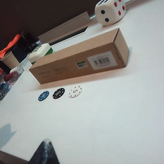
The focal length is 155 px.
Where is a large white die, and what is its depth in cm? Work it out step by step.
Position in the image: (110, 11)
Edges: (94, 12), (125, 12)
Span in pixels = 125 − 94 = 31 px
True span ≈ 10.9 cm
Distance from the camera = focal length × true span / span in pixels = 155 × 10.9 / 31 = 54.5 cm
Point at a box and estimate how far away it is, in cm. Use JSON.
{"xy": [79, 58], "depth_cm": 38.0}
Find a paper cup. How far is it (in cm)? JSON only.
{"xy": [11, 59], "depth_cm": 83.1}
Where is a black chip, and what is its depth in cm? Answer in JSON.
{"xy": [59, 93], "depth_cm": 41.4}
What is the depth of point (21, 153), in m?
0.32
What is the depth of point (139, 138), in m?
0.21
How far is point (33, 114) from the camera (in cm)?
41.4
